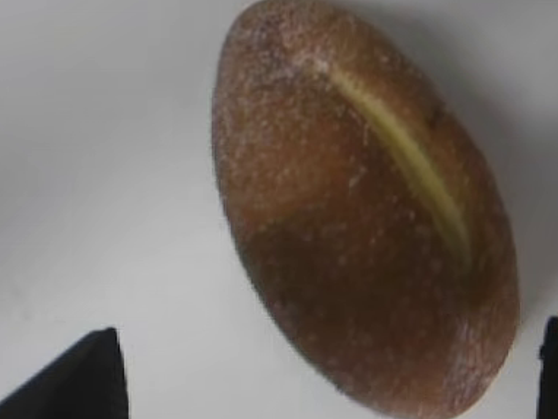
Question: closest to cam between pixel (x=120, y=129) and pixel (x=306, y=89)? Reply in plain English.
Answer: Pixel (x=306, y=89) is in front.

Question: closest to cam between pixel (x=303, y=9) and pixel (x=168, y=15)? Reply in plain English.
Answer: Pixel (x=303, y=9) is in front.

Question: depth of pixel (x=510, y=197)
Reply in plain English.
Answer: It's roughly 21.4cm from the lens.

